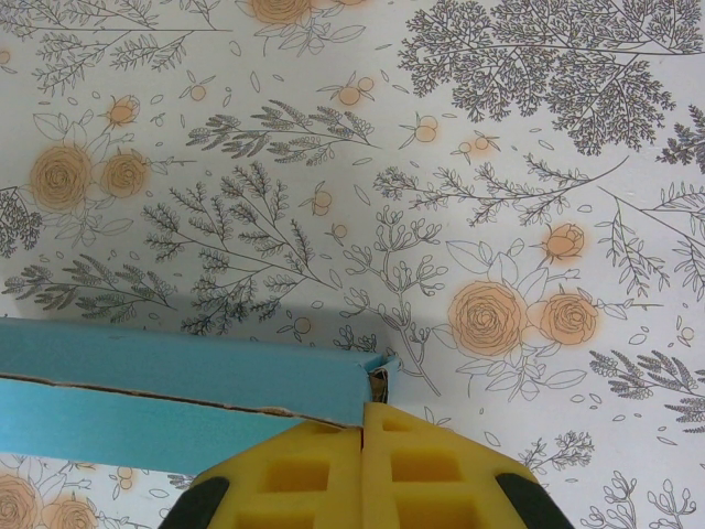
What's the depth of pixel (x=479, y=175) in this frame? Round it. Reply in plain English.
Roughly 9 inches.

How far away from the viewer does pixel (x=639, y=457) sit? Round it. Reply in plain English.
Estimated at 8 inches.

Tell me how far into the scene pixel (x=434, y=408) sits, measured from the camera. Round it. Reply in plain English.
Somewhere near 9 inches.

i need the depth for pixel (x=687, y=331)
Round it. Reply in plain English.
I'd estimate 8 inches.

